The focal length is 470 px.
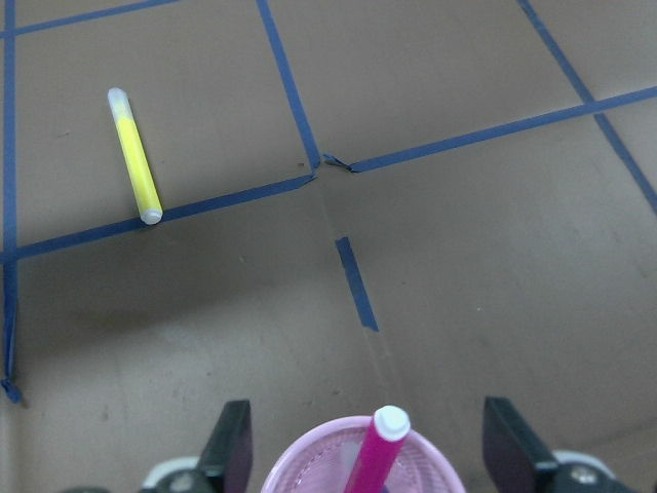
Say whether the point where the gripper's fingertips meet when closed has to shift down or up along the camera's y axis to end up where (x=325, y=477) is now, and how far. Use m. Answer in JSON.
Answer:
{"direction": "down", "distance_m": 0.056}

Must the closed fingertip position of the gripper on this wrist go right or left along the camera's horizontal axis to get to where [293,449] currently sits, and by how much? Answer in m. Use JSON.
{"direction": "left", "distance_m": 0.029}

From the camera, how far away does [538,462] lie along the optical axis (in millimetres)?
113

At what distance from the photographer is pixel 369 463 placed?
0.669ft

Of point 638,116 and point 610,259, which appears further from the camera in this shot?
point 638,116

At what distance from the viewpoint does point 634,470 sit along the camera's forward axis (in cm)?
28.6

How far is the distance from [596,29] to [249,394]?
44.3 cm

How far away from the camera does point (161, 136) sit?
1.297 feet

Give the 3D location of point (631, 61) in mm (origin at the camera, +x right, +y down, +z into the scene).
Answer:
(267, -164, 423)

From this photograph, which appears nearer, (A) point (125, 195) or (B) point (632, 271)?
(B) point (632, 271)

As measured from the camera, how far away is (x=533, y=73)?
1.374 ft

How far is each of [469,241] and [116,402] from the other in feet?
0.874

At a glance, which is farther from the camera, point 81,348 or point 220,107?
point 220,107

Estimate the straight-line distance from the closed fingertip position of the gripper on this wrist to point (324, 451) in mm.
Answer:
76

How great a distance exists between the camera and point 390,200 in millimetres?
366

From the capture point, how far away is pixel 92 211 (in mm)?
366

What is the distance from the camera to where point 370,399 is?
30.6cm

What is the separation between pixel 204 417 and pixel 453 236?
0.213 metres

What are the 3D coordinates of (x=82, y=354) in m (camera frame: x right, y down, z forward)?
(-0.170, 0.075, 0.320)

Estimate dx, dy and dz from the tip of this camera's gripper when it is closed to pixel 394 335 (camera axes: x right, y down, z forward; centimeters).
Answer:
(3.0, 0.2, 16.3)

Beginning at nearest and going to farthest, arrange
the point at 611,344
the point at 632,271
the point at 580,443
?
1. the point at 580,443
2. the point at 611,344
3. the point at 632,271

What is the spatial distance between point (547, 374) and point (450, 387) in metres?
0.065

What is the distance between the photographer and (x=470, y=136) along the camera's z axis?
39.1 cm

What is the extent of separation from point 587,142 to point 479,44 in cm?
13.2

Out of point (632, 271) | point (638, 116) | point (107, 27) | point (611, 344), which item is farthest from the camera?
point (107, 27)

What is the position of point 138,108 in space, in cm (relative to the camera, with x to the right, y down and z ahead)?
(-16.9, -11.7, 40.8)

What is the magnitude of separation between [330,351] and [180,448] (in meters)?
0.111
